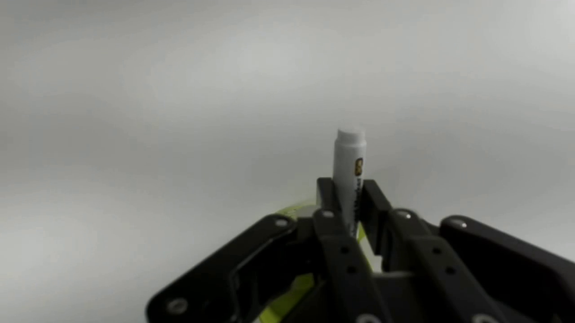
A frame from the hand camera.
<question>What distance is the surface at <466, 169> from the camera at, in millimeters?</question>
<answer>The depth is 333 mm.</answer>
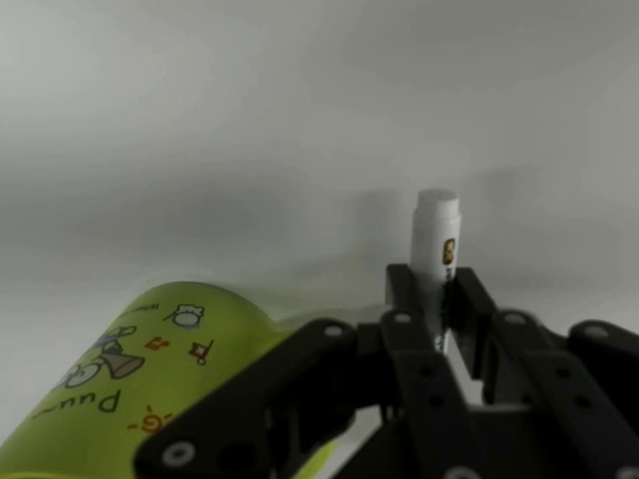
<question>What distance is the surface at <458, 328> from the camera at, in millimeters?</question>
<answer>The depth is 155 mm.</answer>
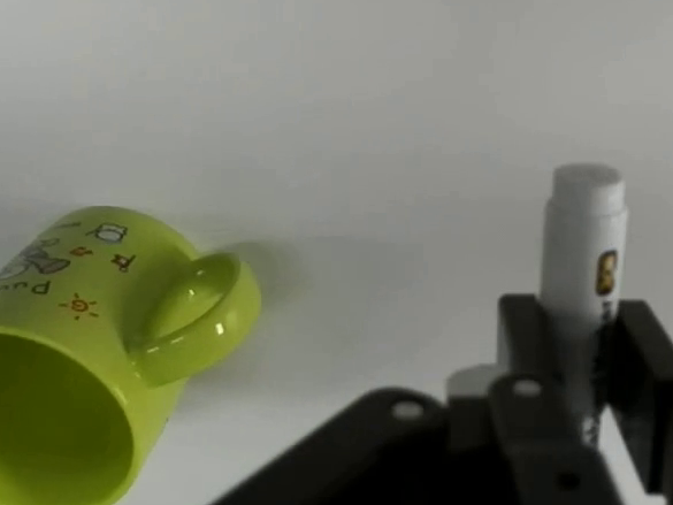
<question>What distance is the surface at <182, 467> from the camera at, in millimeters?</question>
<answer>The depth is 438 mm.</answer>
